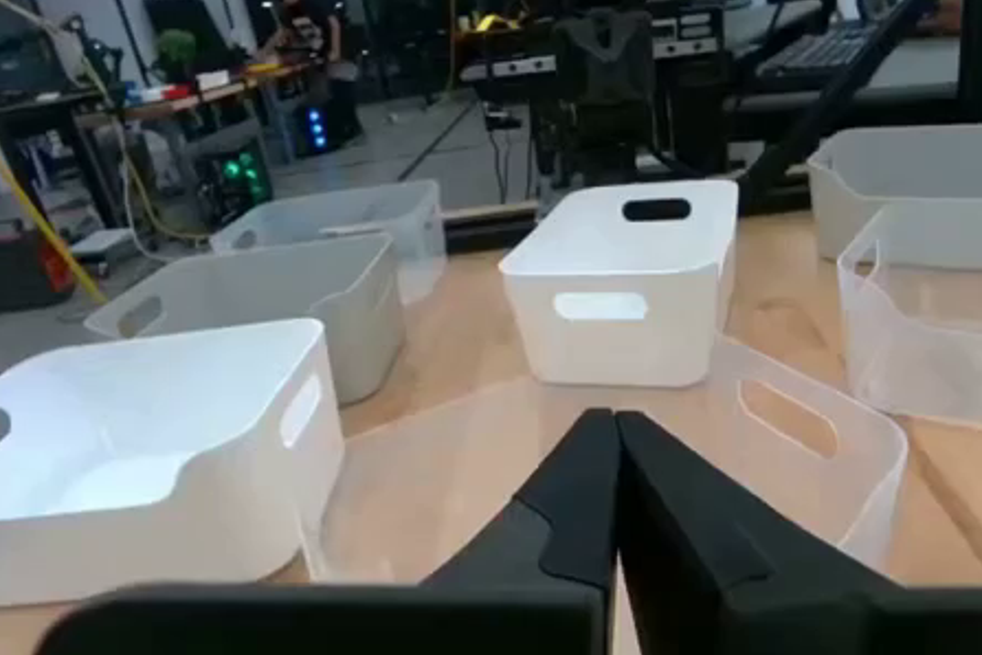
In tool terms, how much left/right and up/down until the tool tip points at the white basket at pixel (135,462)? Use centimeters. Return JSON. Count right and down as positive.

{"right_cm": -27.1, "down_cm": 17.8}

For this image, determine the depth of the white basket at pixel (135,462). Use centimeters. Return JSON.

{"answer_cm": 44.8}

